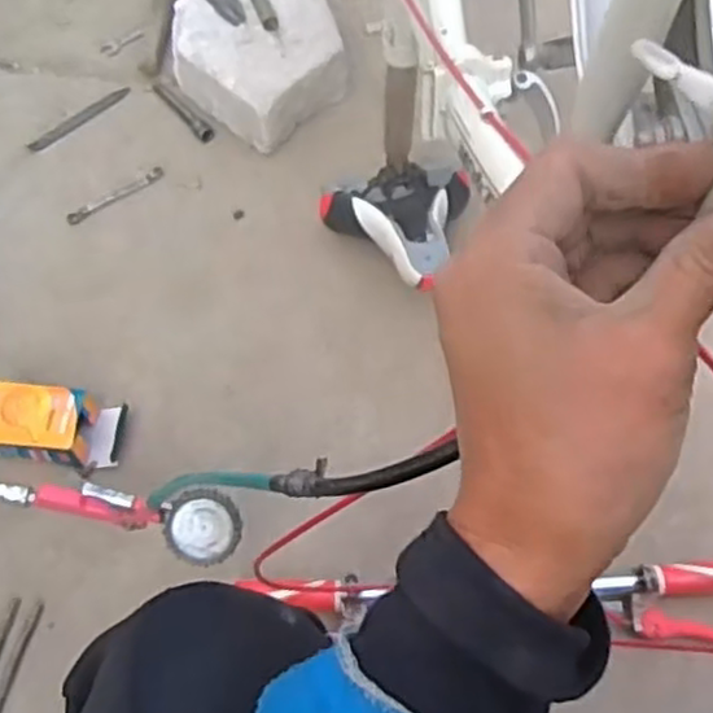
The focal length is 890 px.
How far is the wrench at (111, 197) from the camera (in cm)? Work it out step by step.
Opposite edges: (67, 223), (163, 170)
True size parallel to the image plane ~ 14.1 cm
Apparent size = sqrt((163 - 67)**2 + (223 - 170)**2) = 110 px
Depth = focal length * true size / apparent size = 890 * 14.1 / 110 = 114.1 cm
